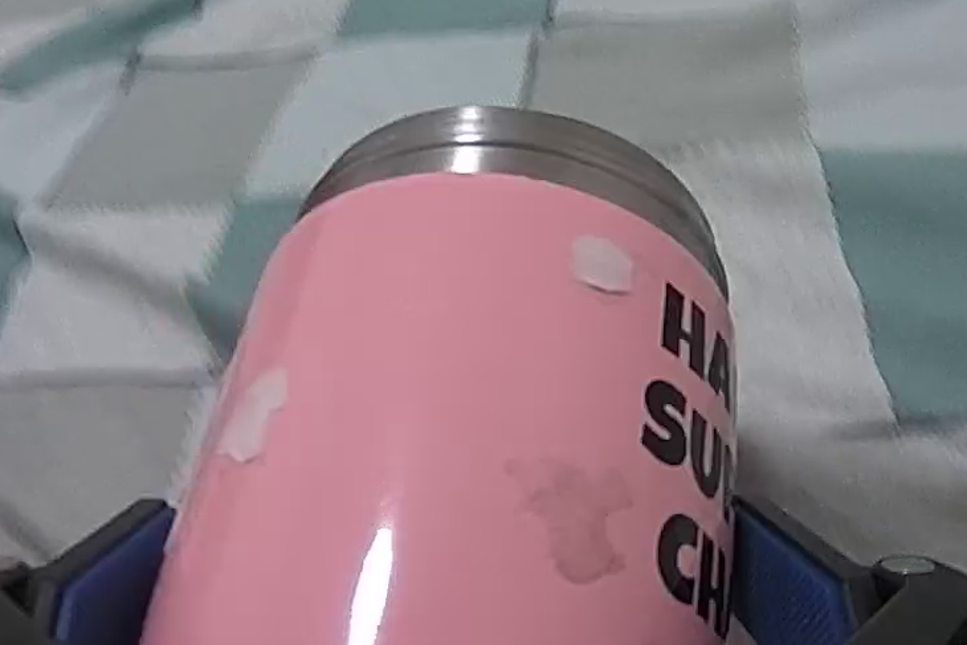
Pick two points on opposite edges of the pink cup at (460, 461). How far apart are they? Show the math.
True size ~ 6.4 cm
Edges: (202, 456), (731, 468)
Apparent size = sqrt((731 - 202)**2 + (468 - 456)**2) = 529 px
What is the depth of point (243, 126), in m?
0.40
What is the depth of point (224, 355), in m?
0.29
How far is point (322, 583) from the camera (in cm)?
9.2
